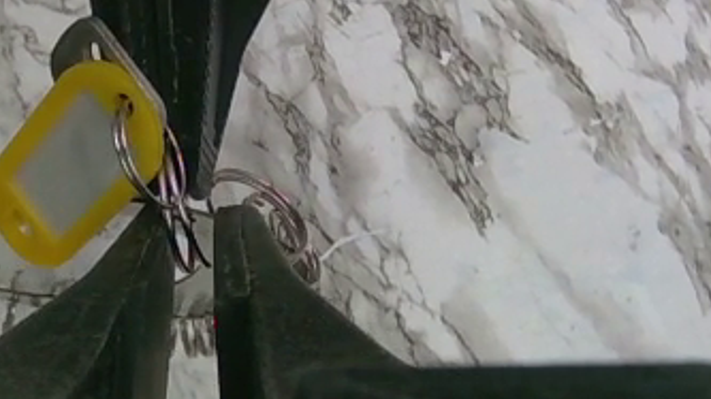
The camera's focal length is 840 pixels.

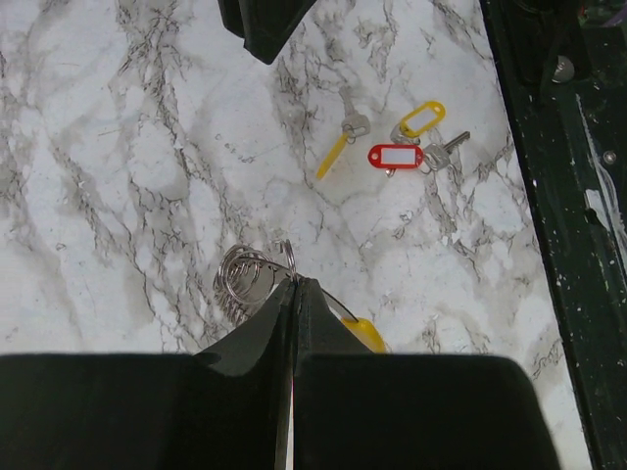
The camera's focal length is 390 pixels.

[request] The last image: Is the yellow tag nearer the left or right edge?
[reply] right
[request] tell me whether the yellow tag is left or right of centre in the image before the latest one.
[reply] left
